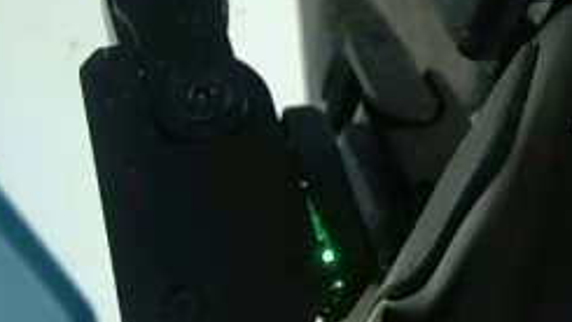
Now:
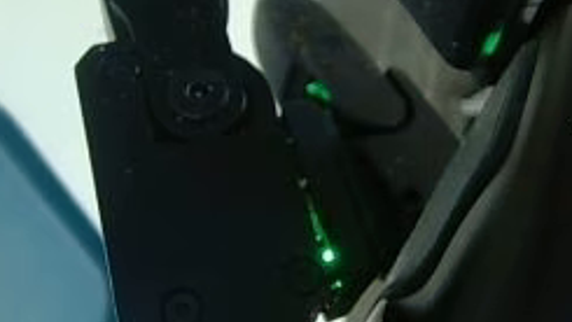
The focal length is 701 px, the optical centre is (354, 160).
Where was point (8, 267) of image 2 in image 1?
out of view
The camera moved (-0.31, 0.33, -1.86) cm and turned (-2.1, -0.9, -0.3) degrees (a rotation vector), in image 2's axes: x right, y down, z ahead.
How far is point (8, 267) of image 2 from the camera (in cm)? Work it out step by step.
Same point in image 1: out of view, so can't triangulate
Estimated depth ≈ 31.7 cm
